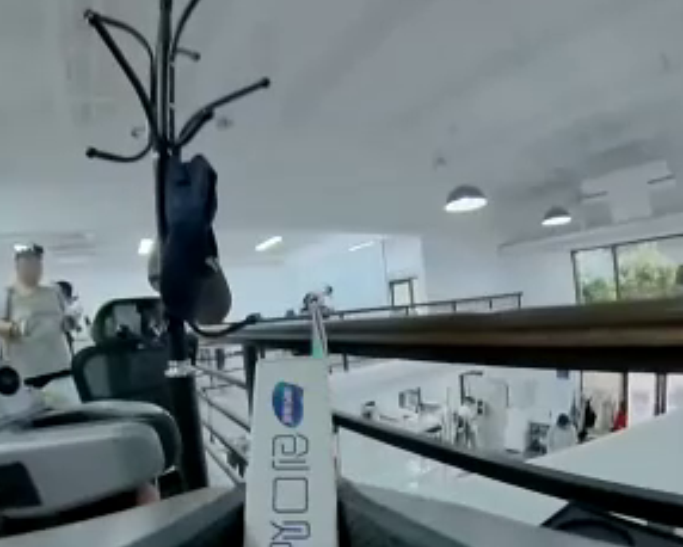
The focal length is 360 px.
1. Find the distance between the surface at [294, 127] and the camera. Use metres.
Depth: 5.20 m.
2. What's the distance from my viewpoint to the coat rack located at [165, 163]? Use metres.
It's about 0.64 m away.
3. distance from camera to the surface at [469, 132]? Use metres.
5.91 m.
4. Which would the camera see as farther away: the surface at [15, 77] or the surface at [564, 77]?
That would be the surface at [564, 77].
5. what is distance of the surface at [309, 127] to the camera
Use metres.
The camera is 5.30 m from the surface at [309, 127].
